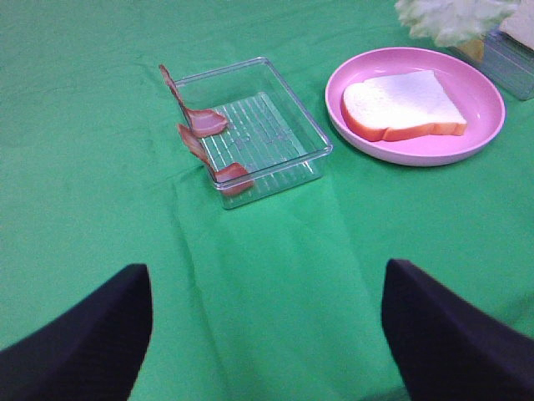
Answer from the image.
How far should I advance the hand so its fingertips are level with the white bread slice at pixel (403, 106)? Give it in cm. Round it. 40 centimeters.
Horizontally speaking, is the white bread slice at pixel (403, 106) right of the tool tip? Yep.
